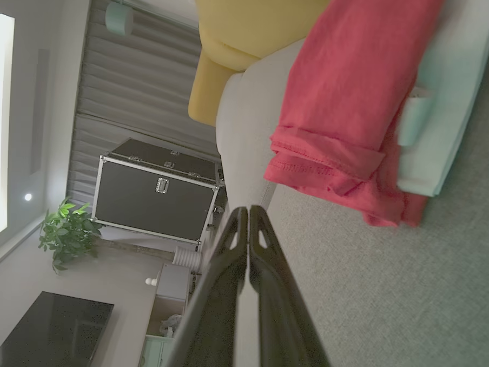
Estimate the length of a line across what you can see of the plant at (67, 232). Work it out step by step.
True size ≈ 61.9 cm
Edges: (55, 212), (82, 257)
Apparent size = √((82 − 55)² + (257 − 212)²) = 52 px
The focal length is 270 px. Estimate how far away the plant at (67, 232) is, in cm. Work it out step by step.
Depth = focal length × true size ÷ apparent size = 270 × 61.9 ÷ 52 = 321.4 cm
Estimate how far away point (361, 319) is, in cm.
17.2
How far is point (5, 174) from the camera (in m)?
2.74
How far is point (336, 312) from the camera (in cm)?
19.5
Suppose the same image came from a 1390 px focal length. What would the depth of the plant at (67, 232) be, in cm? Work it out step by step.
Depth = focal length × true size ÷ apparent size = 1390 × 61.9 ÷ 52 = 1654.6 cm
